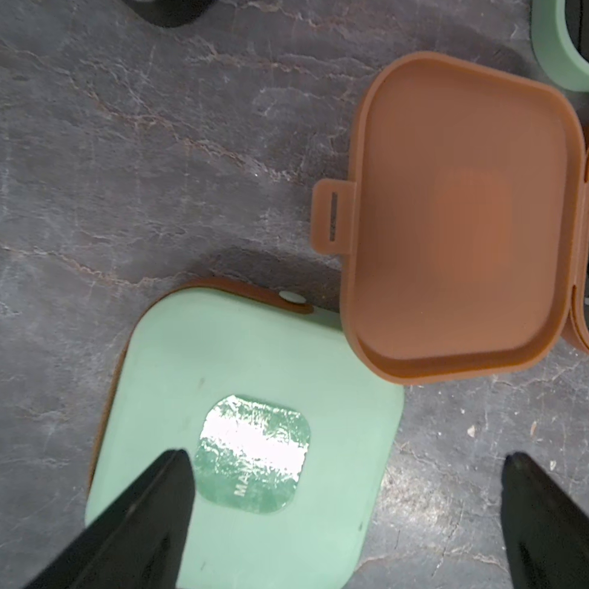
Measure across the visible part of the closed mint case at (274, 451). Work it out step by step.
Physical size: about 10.7 cm
Opposite edges: (107, 402), (381, 483)
Size in the image = sqrt((381 - 107)^2 + (483 - 402)^2) = 286 px
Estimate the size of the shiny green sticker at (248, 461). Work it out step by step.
Physical size: about 4.0 cm
Opposite edges: (236, 508), (264, 402)
Size in the image = sqrt((264 - 236)^2 + (508 - 402)^2) = 110 px
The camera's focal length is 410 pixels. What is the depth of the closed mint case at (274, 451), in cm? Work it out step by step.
Depth = focal length * physical size / size in the image = 410 * 10.7 / 286 = 15.3 cm
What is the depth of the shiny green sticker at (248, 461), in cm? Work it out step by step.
Depth = focal length * physical size / size in the image = 410 * 4.0 / 110 = 14.9 cm
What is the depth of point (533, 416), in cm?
19.7
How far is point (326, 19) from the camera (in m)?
0.171
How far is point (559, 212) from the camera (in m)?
0.165
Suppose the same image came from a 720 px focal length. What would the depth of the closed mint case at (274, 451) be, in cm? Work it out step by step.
Depth = focal length * physical size / size in the image = 720 * 10.7 / 286 = 26.9 cm
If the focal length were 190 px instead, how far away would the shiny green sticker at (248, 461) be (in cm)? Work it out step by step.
Depth = focal length * physical size / size in the image = 190 * 4.0 / 110 = 6.9 cm
